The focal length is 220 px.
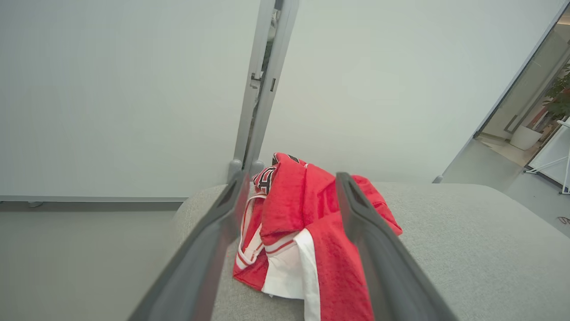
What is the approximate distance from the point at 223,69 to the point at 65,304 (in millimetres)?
647

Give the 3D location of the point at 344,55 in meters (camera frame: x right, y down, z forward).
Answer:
(0.168, -0.292, 0.603)

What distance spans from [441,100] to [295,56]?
0.598 metres

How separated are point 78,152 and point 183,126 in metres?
0.267

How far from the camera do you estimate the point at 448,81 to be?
0.756 m

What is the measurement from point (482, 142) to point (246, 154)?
424.9 centimetres

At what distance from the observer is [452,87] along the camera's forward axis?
2.541ft

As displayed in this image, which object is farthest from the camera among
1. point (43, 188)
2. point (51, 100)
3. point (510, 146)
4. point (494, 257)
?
point (510, 146)

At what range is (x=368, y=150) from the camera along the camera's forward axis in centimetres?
83.7

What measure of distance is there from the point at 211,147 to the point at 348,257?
53.1cm

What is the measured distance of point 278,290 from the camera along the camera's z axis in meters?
0.243

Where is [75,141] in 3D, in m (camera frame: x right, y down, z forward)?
(-0.520, -0.046, 0.522)

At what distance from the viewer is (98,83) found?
0.472m

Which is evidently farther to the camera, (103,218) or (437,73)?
(437,73)

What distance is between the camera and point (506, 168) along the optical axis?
270.3cm

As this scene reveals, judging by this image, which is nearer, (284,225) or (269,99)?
(284,225)

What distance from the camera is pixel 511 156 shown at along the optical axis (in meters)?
3.275

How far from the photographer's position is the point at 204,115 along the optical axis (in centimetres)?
58.5

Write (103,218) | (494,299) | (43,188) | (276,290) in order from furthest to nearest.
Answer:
(103,218), (43,188), (494,299), (276,290)

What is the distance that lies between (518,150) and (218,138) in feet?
16.281

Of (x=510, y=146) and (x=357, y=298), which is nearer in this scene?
(x=357, y=298)

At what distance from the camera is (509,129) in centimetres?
346.9

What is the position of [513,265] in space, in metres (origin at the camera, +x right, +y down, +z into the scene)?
(0.454, 0.210, 0.406)
